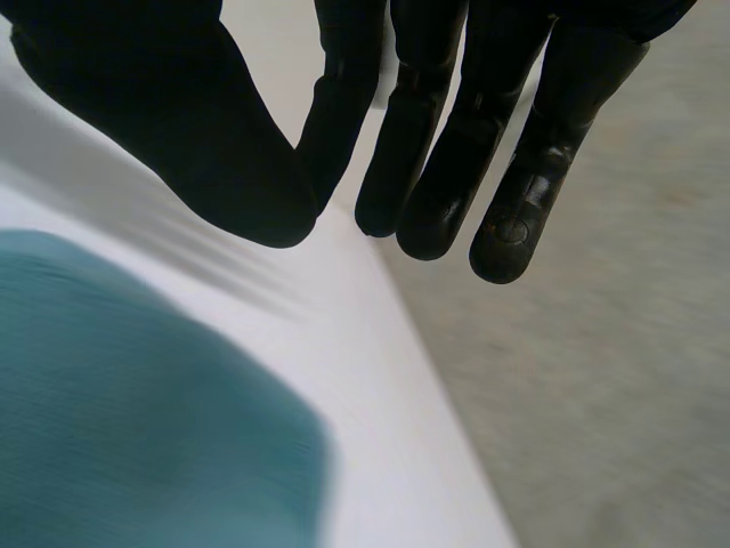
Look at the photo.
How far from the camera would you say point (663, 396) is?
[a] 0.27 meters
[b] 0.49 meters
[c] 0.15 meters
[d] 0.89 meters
b
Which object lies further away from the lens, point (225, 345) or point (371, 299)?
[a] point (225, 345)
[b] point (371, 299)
b
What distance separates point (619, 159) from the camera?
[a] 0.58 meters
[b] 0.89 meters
a
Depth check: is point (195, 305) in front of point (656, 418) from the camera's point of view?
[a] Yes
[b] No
a
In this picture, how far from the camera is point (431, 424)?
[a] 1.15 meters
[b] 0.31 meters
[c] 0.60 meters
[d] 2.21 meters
c
